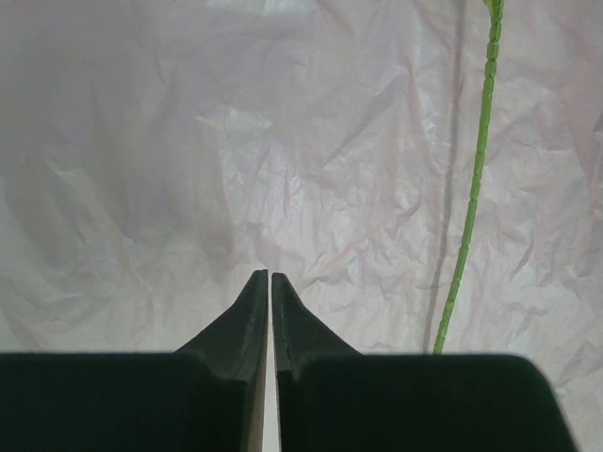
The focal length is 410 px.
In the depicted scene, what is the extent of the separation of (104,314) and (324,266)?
11.4 cm

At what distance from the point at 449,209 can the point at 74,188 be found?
204 millimetres

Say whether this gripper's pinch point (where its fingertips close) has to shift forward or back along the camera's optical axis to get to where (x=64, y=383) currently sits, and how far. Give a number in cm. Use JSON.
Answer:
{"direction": "back", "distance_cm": 11.8}

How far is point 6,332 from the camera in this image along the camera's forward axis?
0.513ft

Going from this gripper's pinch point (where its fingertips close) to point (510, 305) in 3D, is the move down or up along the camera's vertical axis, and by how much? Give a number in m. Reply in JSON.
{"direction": "down", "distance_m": 0.032}

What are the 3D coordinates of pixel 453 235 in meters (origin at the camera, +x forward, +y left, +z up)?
(0.254, -0.093, -0.006)

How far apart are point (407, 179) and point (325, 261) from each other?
67mm

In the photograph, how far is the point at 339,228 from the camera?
224mm

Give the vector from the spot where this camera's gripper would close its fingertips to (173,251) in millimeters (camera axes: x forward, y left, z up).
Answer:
(35, 48, 8)

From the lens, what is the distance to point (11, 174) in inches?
5.86

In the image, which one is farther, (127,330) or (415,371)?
(127,330)

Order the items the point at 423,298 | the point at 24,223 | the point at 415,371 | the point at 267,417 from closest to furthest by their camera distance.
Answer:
the point at 415,371
the point at 267,417
the point at 24,223
the point at 423,298

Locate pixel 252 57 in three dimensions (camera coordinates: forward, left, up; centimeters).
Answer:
(19.7, 2.4, 8.2)

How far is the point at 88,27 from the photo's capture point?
169 mm

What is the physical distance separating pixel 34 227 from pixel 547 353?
319mm

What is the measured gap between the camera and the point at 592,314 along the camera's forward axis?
285 millimetres

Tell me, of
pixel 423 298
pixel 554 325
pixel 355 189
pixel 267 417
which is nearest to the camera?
pixel 267 417

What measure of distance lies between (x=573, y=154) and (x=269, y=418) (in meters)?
0.279

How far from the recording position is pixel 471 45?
242 millimetres

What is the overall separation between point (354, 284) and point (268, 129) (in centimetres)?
10.1

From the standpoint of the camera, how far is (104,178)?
0.166 meters

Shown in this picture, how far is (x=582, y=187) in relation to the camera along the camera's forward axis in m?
0.277

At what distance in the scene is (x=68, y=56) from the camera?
16.2 cm

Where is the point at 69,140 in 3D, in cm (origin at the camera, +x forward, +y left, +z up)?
(15.9, 9.5, 3.5)

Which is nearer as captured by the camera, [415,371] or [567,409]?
[415,371]

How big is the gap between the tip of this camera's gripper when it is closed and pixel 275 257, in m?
0.063

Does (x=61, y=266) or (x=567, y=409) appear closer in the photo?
(x=61, y=266)
